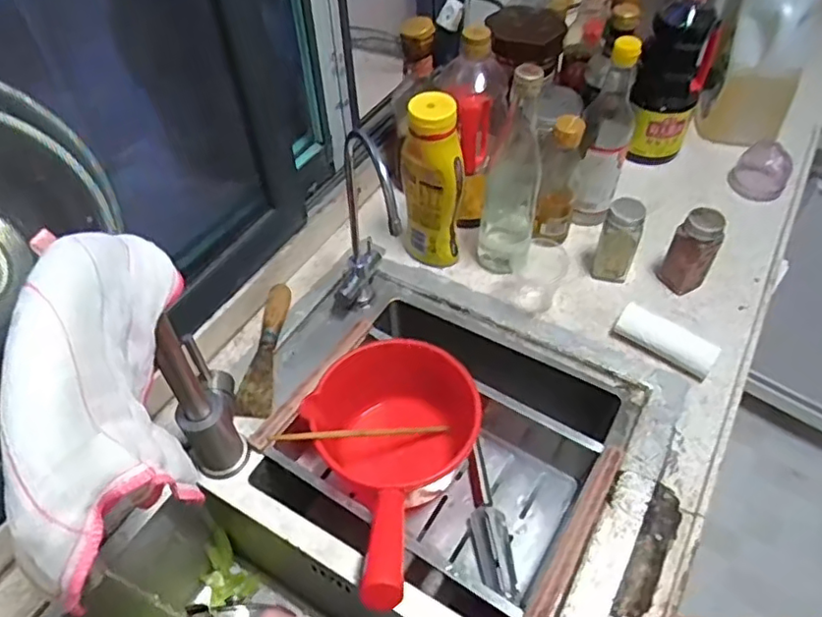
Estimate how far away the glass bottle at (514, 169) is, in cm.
74.8
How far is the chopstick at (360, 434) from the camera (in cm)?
65.6
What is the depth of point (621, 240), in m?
0.768
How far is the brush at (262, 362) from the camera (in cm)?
72.8
